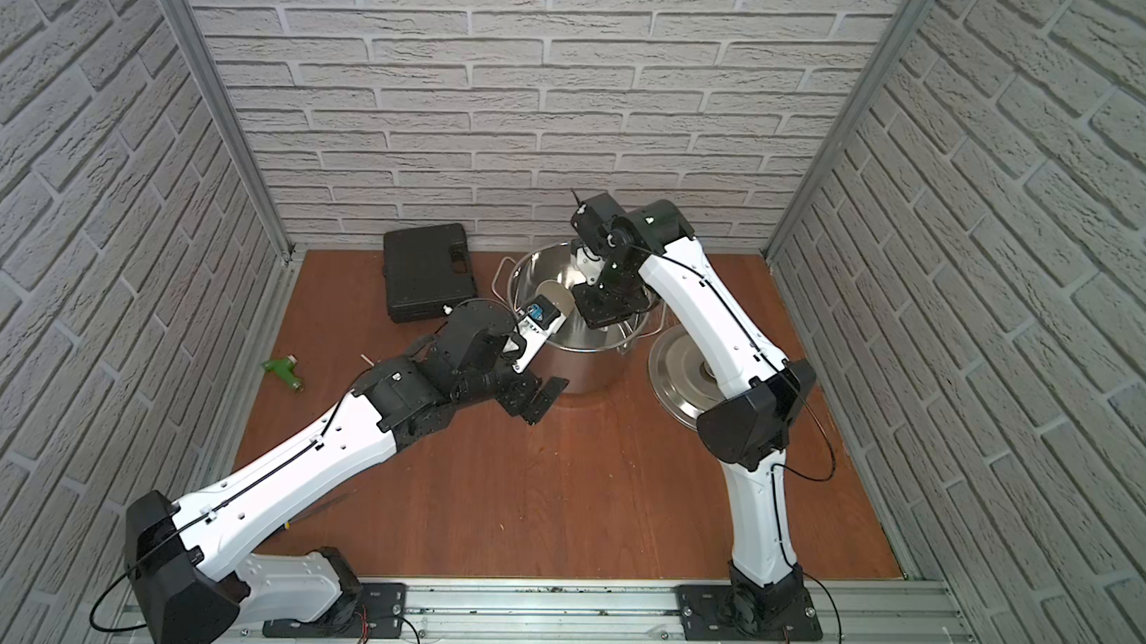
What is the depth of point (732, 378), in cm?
54.1
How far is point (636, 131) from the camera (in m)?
1.028
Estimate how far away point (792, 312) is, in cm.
118.5
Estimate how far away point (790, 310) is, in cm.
118.7
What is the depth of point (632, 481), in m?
0.885
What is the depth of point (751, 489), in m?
0.592
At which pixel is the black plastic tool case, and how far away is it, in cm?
(417, 261), 114.9 cm
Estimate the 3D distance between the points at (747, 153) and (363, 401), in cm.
95.5
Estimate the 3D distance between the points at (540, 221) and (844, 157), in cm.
63.0
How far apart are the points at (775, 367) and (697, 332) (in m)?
0.085
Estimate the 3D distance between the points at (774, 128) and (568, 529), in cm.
86.3
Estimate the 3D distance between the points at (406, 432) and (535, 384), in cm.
18.1
